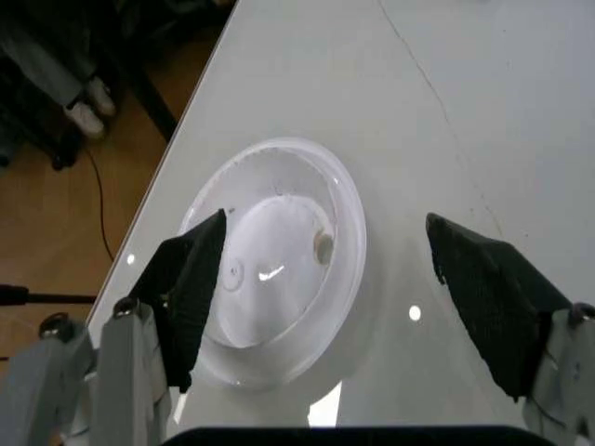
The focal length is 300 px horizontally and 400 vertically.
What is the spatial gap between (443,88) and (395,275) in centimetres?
8.1

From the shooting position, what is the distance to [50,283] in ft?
4.223

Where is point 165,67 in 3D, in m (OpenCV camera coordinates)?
(-0.742, -0.669, 1.706)

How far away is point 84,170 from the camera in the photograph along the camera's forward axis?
1.544 m

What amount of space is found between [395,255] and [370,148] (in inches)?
1.81

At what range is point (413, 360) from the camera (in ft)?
0.353

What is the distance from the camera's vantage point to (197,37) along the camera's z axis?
1.759 meters

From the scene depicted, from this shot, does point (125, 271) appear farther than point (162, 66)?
No

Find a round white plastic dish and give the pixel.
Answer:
(279, 261)

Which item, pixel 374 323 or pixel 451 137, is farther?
pixel 451 137

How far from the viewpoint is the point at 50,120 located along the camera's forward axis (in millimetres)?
1607

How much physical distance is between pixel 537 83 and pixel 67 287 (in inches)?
61.44

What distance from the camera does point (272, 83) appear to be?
191mm

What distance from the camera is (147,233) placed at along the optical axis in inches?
6.86

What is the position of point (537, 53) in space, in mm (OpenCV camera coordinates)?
(118, -61, 143)

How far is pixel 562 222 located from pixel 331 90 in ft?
0.381

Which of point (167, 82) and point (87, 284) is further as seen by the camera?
point (167, 82)

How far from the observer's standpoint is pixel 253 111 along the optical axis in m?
0.186
